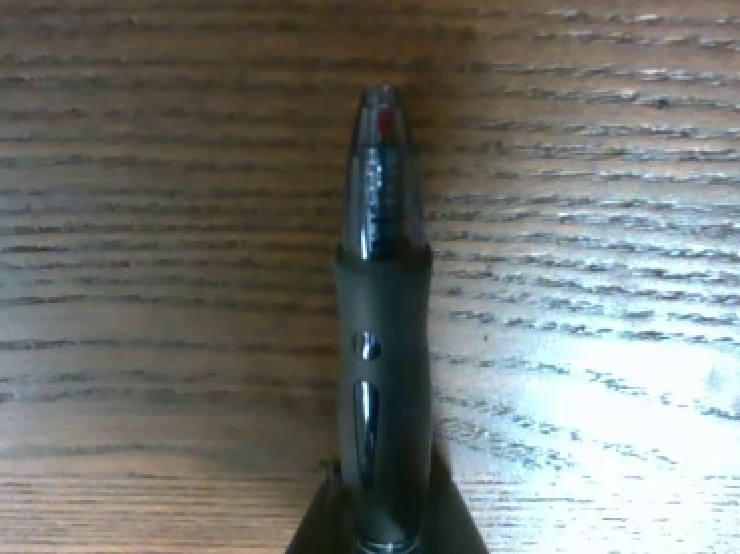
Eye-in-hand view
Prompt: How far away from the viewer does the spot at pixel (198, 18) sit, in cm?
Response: 6.9

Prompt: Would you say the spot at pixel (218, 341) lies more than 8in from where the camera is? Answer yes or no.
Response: no

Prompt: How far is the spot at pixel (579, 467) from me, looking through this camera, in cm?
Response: 9.3

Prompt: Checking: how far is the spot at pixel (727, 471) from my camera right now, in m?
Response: 0.092

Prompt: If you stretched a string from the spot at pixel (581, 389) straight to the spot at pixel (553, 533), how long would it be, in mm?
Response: 27

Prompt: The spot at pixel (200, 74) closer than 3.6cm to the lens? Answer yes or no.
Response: no

